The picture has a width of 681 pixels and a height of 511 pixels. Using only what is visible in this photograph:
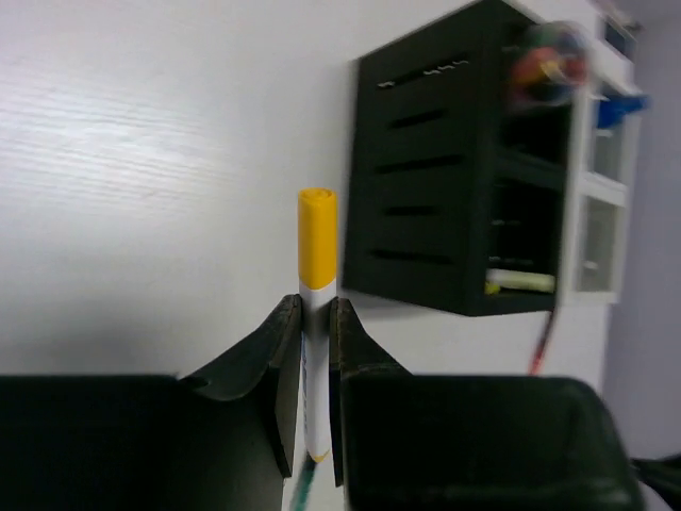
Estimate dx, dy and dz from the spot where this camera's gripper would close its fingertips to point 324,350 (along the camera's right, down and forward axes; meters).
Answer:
(0.002, 0.016, 0.000)

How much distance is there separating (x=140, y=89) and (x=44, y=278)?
4.84 inches

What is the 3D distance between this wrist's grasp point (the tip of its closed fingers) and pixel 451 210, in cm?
14.2

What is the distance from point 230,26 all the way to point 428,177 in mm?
167

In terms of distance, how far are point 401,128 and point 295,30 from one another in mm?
109

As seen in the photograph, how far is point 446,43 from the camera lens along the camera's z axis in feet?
0.87

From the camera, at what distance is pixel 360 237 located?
0.33 m

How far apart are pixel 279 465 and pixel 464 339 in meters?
0.40

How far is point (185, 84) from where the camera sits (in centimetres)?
26.5

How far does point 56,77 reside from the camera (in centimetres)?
22.5

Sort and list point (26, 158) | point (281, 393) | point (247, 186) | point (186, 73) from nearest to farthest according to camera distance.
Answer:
1. point (281, 393)
2. point (26, 158)
3. point (186, 73)
4. point (247, 186)

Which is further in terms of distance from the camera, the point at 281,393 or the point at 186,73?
the point at 186,73

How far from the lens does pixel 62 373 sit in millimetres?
237

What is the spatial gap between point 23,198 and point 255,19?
188 millimetres

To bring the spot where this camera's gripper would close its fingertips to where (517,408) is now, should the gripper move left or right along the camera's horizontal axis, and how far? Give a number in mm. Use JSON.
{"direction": "right", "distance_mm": 20}

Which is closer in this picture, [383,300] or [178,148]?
[178,148]

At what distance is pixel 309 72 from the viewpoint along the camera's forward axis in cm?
31.7

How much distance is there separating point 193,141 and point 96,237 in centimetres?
8.5

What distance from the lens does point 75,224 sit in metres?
0.24

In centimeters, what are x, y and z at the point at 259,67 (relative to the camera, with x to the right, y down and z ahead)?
(-5.2, -13.5, 29.3)

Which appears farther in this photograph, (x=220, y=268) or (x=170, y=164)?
(x=220, y=268)

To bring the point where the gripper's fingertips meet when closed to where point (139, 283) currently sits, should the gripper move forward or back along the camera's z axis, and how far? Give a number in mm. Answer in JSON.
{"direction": "forward", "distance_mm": 109}

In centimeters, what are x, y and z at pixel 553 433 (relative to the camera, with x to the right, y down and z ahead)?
(1.7, 1.3, 3.1)

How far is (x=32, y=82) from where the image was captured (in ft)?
0.72

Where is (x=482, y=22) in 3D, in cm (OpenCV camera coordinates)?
(8.8, -13.9, 24.3)

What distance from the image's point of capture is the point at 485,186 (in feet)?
0.81

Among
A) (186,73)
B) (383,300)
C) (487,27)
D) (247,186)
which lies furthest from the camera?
(383,300)
